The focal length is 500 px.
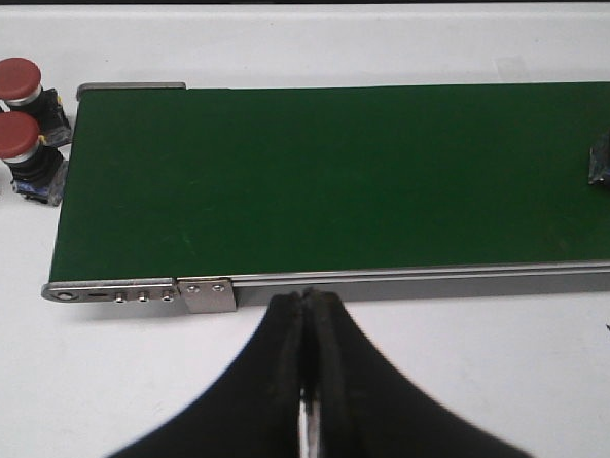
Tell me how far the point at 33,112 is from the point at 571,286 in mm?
435

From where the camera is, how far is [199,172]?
34.5 cm

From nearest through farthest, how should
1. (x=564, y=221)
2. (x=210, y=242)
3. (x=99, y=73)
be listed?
(x=210, y=242), (x=564, y=221), (x=99, y=73)

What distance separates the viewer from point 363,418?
0.223ft

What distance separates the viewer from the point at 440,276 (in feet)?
1.098

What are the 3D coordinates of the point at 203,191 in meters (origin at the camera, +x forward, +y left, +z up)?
(0.339, 0.069, 0.025)

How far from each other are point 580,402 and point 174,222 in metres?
0.307

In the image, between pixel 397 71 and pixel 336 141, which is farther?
pixel 397 71

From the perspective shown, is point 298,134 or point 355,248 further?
point 298,134

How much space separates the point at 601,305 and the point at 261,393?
0.396 metres

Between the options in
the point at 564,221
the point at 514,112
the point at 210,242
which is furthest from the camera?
the point at 514,112

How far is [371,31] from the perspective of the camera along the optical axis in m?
0.503

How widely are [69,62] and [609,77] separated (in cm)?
51.5

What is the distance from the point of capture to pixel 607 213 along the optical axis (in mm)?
349

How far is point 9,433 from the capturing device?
33.2 centimetres

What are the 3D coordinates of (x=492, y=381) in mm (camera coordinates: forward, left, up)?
(366, -133, -108)

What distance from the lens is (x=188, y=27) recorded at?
49.0cm

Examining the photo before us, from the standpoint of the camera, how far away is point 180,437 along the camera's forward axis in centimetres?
6.3

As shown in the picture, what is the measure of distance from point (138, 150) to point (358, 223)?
160 mm

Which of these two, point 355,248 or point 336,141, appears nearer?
point 355,248

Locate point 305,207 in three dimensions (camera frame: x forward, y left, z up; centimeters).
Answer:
(33.8, 0.0, 1.5)

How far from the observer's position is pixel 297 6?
0.511m

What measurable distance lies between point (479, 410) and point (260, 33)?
38.3 cm
